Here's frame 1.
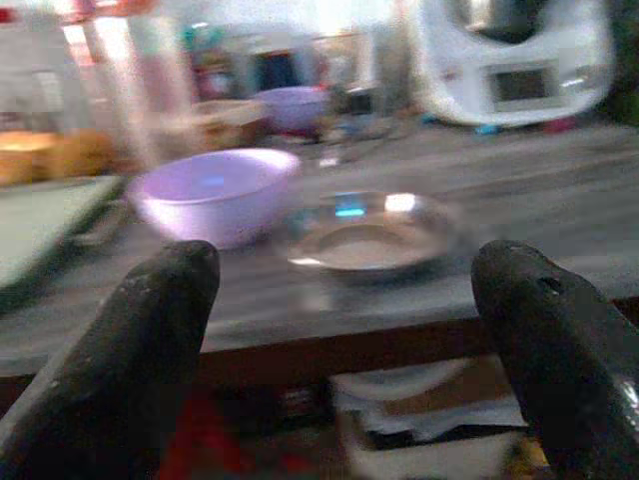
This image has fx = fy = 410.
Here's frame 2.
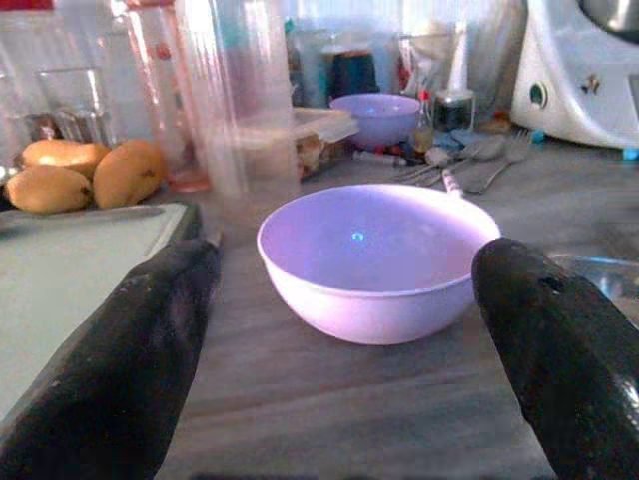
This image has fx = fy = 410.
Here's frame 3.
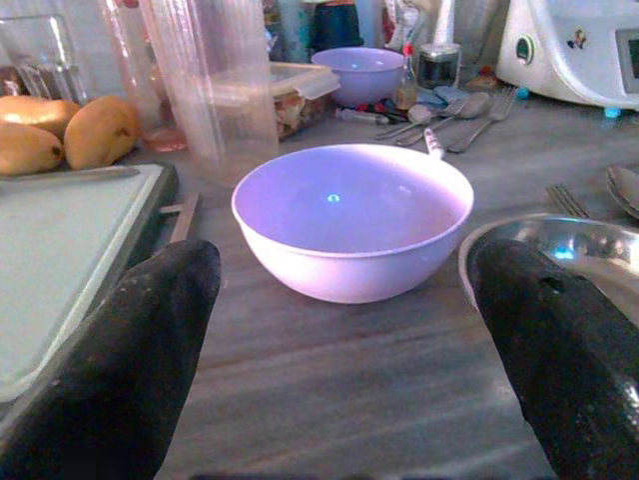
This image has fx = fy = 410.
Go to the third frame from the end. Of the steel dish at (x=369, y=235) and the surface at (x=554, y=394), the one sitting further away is the steel dish at (x=369, y=235).
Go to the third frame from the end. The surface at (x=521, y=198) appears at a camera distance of 387 mm.
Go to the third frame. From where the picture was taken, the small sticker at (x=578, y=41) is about 470 mm away.
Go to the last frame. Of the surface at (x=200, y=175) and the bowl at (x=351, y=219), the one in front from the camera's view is the bowl at (x=351, y=219).
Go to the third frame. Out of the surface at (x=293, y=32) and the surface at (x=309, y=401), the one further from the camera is the surface at (x=293, y=32).
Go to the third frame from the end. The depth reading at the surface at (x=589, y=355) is 59 mm.
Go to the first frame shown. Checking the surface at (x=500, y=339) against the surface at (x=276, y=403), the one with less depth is the surface at (x=500, y=339).
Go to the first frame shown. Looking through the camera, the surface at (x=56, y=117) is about 686 mm away.
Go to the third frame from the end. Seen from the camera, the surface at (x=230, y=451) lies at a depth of 802 mm.
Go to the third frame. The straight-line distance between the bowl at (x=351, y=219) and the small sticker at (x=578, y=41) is 402 mm.
